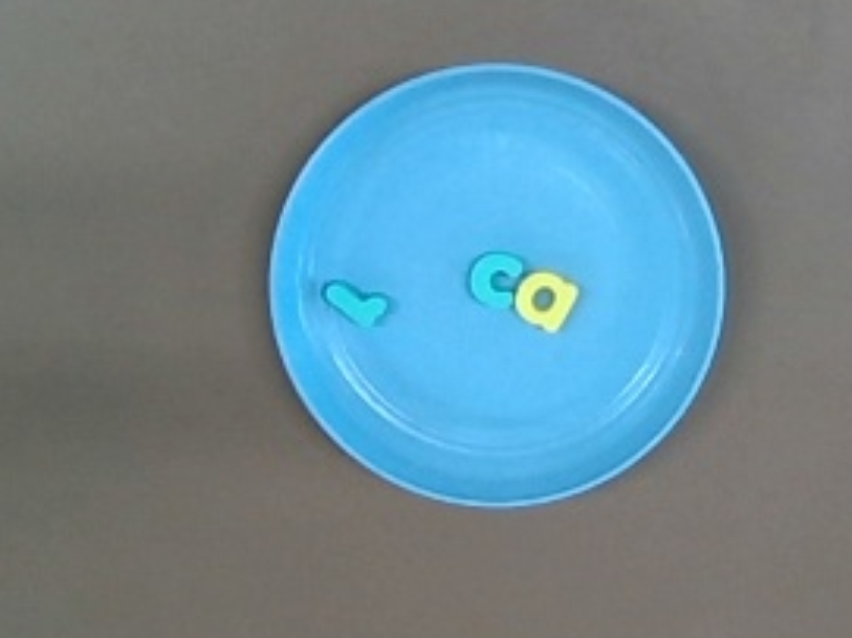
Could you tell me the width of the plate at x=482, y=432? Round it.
About 20 centimeters
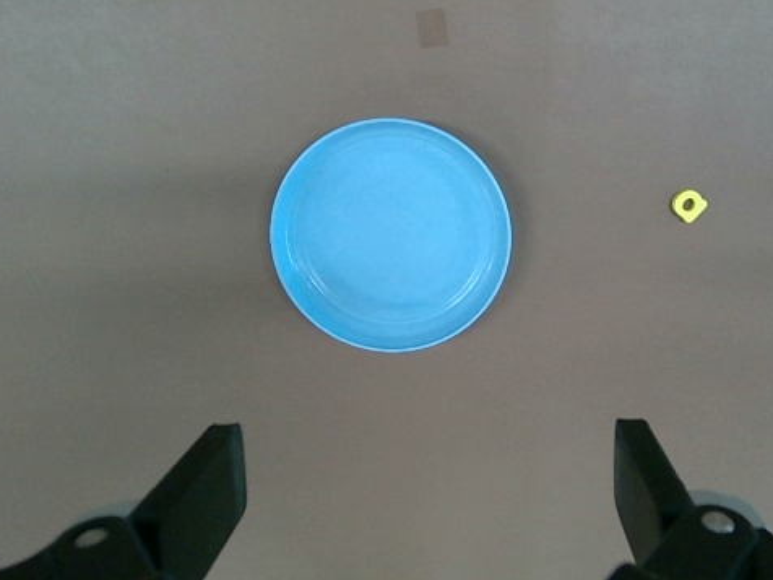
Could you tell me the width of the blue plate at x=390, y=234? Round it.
About 20 centimeters
